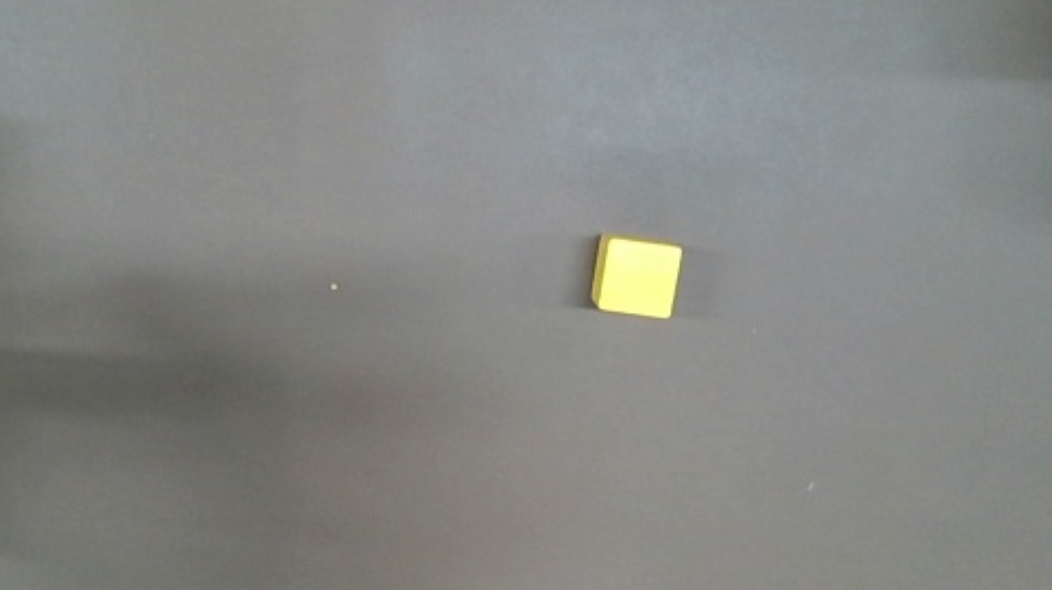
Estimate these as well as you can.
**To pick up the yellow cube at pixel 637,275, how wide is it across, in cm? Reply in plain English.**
A grasp on the yellow cube at pixel 637,275 requires a jaw opening of about 5.6 cm.

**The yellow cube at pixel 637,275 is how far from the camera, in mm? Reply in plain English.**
The yellow cube at pixel 637,275 is at a depth of 573 mm.

